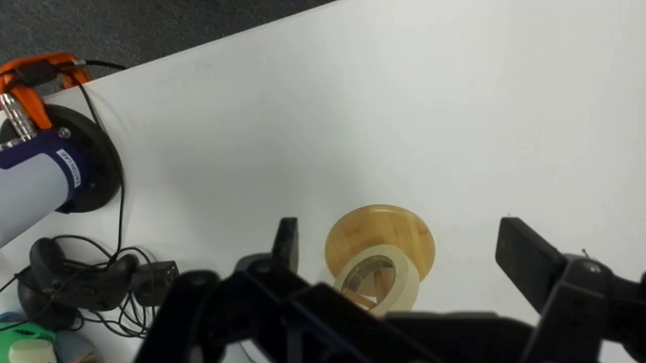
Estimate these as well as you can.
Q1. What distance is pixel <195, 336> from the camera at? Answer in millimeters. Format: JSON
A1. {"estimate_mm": 87}

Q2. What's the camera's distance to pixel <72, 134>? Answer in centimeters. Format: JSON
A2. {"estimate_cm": 48.6}

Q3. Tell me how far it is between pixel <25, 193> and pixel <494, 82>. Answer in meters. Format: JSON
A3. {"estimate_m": 0.564}

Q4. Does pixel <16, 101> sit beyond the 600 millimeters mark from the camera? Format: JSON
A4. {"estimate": false}

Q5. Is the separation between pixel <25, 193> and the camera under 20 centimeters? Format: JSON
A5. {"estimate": false}

